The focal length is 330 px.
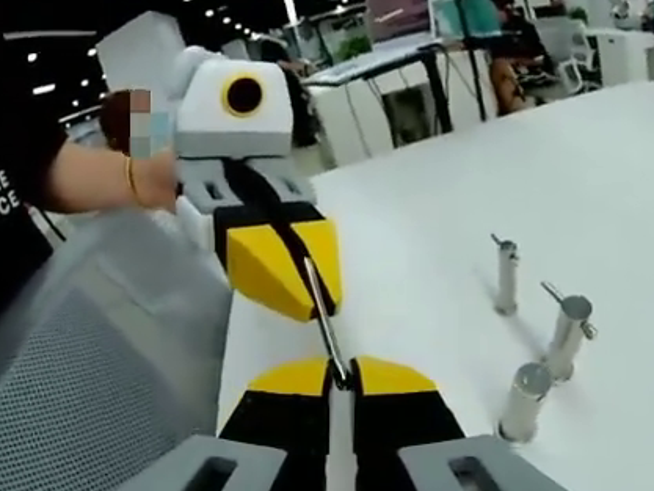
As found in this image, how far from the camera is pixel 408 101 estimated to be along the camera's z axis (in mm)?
2158

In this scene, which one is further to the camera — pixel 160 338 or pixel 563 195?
pixel 563 195

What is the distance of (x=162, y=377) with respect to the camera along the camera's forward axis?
26.6cm

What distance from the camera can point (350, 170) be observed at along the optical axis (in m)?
0.580

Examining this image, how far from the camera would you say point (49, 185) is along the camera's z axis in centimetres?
28.1

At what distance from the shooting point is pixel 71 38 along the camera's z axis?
2558mm

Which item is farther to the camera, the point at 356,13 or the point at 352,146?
the point at 356,13

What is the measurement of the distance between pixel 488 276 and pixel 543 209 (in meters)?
0.125

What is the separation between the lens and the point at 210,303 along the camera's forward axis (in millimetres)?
357

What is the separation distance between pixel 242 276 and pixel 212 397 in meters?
0.236

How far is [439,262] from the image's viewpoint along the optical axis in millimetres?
307

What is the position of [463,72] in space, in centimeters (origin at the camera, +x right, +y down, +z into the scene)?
(85.3, -104.5, 173.2)

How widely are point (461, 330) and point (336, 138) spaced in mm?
1991

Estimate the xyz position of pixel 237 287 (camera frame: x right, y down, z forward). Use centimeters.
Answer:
(-3.8, 1.8, 13.7)

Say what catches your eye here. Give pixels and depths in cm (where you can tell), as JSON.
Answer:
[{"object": "office chair", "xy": [83, 424], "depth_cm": 16.6}, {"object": "thin cotter pin", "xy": [327, 323]}]

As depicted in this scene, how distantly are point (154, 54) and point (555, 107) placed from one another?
407.1 cm

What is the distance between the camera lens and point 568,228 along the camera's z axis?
27.3 cm
